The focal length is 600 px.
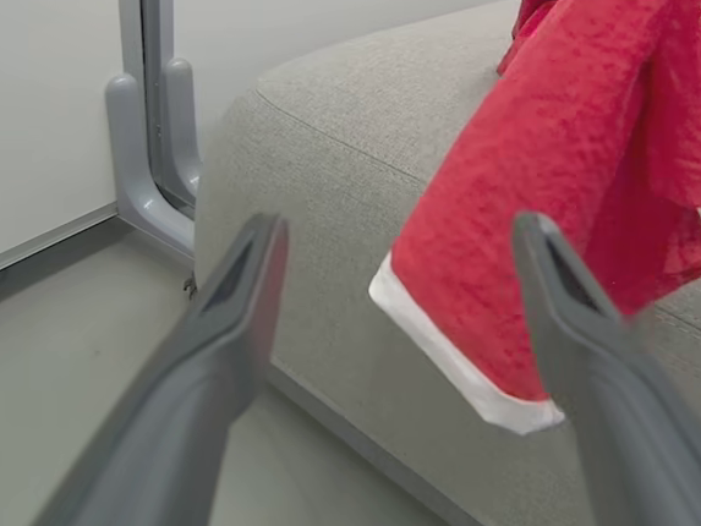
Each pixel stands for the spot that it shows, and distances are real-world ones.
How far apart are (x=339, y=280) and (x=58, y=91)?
39.4cm

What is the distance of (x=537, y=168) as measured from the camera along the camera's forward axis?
9.26 inches

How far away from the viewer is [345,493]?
589mm

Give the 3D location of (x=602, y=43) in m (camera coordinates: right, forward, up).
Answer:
(0.098, 0.216, 0.085)

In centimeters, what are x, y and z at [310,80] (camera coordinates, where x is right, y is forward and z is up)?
(-3.3, 47.8, 14.8)

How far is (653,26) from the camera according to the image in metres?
0.207

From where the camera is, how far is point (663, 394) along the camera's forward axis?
64mm

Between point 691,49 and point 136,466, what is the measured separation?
0.227 metres

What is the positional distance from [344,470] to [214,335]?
55.7 centimetres

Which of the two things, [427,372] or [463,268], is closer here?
[463,268]

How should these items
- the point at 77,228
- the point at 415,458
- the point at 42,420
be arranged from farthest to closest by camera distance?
the point at 77,228 > the point at 42,420 > the point at 415,458

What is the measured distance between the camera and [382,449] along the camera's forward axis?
0.513m

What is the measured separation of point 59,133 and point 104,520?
670 mm

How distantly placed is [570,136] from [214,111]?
66.9 cm

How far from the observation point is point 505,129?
0.240m

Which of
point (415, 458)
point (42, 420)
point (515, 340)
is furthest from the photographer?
point (42, 420)

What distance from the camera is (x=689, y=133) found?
211 millimetres

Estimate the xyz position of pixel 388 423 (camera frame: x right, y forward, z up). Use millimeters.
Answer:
(30, 468, -120)

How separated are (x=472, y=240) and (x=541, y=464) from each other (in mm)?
194

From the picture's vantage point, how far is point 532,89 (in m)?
0.232

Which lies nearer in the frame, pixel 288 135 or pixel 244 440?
pixel 288 135

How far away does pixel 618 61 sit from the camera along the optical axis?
215 mm

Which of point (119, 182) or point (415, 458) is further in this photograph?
point (119, 182)
